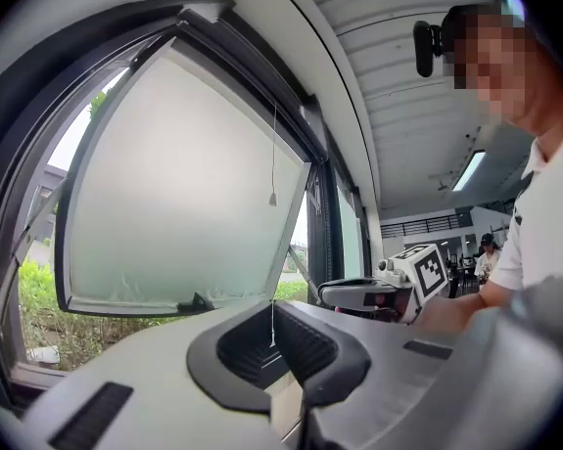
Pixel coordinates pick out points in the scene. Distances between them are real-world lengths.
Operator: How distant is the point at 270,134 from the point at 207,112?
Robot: 10.9 inches
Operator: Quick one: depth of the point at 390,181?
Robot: 97.3 inches
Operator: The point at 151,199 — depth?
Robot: 11.9 inches
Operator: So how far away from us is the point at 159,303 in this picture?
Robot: 13.0 inches
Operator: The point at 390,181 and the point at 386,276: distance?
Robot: 122.6 inches
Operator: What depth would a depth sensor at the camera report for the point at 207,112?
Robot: 14.4 inches
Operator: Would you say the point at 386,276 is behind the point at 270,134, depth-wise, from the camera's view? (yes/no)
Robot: no
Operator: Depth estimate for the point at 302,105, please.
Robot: 40.5 inches
